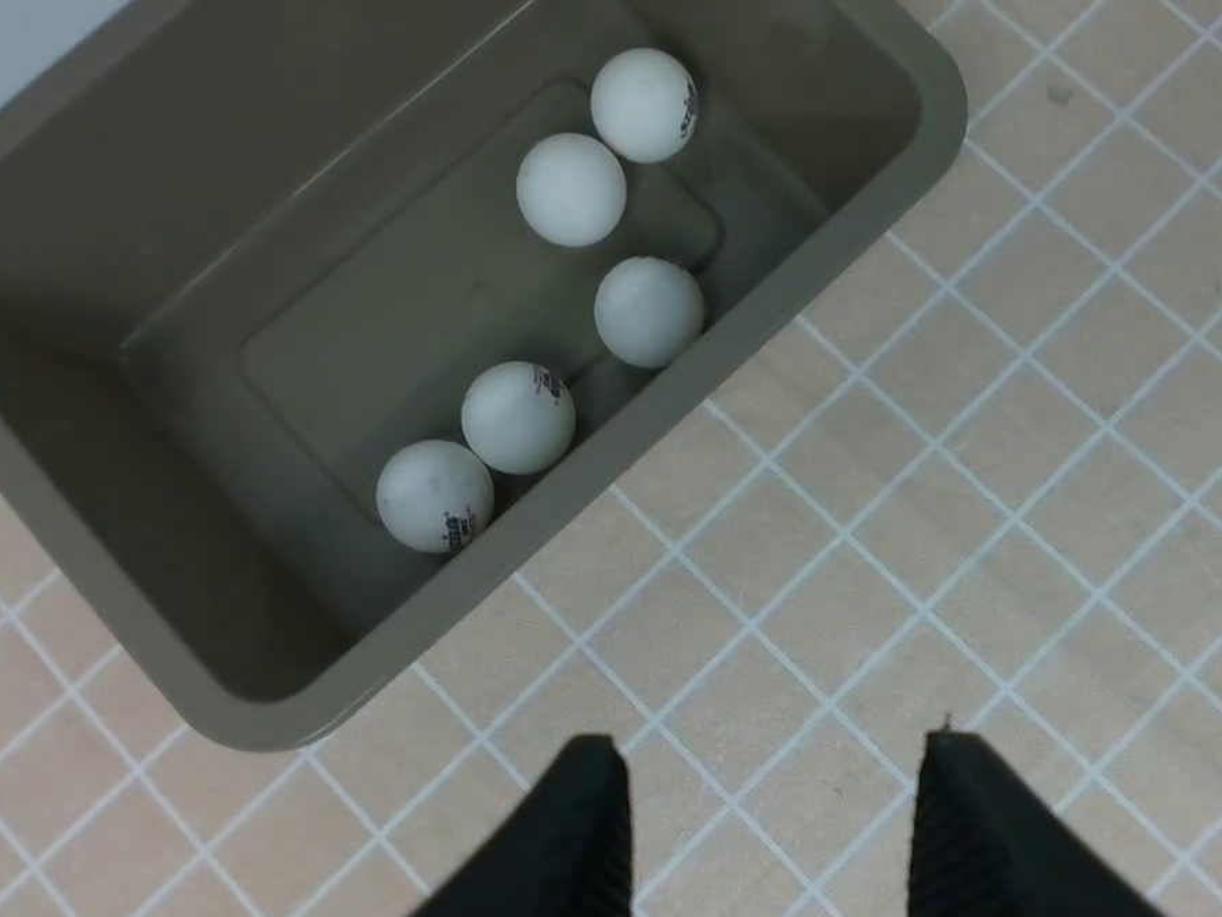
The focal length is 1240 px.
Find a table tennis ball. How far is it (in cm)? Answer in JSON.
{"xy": [642, 91], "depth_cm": 45.1}
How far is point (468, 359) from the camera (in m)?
0.478
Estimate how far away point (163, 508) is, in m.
0.423
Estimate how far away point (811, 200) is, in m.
0.485
